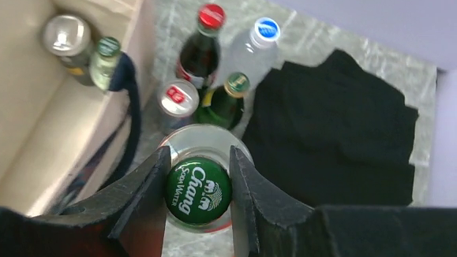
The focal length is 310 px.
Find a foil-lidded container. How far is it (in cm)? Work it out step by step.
Position in the image: (66, 38)
Edges: (61, 62), (90, 33)
Size in pixels = √((90 - 61)² + (62 - 33)²) = 41 px
Physical size ≈ 5.3 cm
Depth = focal length × physical size / size in pixels = 310 × 5.3 / 41 = 40.1 cm
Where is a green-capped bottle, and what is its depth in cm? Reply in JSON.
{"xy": [219, 107], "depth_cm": 41.5}
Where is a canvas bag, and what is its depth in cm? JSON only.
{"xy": [29, 125], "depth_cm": 46.8}
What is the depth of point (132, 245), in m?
0.084
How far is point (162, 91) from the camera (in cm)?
40.0
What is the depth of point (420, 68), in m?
0.643
